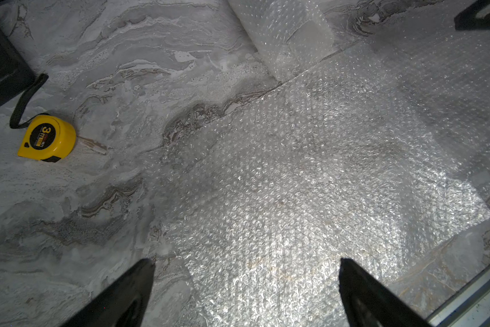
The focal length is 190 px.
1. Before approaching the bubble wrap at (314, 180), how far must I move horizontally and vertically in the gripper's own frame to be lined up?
9.7 centimetres to the right and 5.9 centimetres down.
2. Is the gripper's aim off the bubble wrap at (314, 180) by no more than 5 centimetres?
No.
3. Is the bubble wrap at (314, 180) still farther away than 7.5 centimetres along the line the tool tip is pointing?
Yes.
